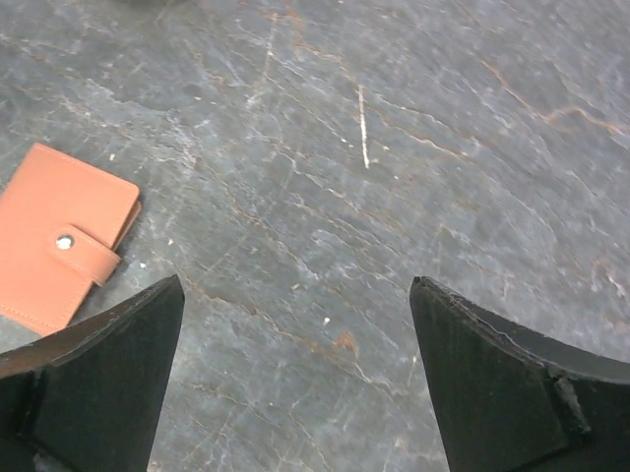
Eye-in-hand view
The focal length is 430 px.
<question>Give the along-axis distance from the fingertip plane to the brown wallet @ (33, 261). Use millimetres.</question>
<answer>It's 71 mm.</answer>
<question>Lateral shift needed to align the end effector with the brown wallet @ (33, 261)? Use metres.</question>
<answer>Maybe 0.162 m left.</answer>
